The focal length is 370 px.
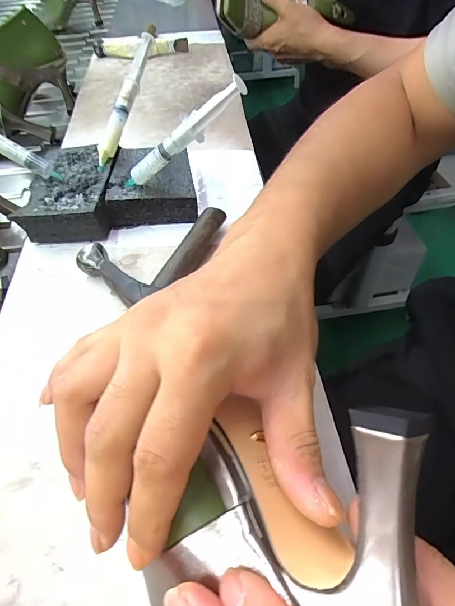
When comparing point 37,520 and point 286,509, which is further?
point 37,520

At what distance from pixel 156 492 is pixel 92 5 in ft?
4.499

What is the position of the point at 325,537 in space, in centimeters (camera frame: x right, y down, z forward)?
(3.8, 9.2, 14.6)

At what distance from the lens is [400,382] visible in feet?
1.128

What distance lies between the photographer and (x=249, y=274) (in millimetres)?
179

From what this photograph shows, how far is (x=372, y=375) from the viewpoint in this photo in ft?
1.181

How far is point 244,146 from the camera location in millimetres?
472

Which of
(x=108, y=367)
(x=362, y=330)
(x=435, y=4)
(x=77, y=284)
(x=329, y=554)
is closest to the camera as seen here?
(x=329, y=554)

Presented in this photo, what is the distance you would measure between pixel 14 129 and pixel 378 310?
3.265ft

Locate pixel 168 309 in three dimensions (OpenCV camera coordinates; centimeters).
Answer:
(-2.6, 0.3, 16.2)

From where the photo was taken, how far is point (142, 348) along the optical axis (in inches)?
6.17

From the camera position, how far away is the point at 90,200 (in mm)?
354

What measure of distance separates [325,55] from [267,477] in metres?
0.631

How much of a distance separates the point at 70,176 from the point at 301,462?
1.206 feet

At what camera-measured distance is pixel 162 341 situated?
0.501 feet

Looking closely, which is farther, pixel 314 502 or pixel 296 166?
pixel 296 166

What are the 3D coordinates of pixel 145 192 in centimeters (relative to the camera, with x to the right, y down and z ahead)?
(-7.9, -10.7, 36.1)

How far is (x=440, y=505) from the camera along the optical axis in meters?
0.295

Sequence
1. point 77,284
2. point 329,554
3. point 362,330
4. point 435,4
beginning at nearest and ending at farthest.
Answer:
point 329,554 < point 77,284 < point 435,4 < point 362,330

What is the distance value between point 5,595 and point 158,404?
0.154 m

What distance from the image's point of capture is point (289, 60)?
598mm

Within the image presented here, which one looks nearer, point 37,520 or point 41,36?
point 37,520

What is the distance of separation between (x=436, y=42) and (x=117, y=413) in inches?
12.92
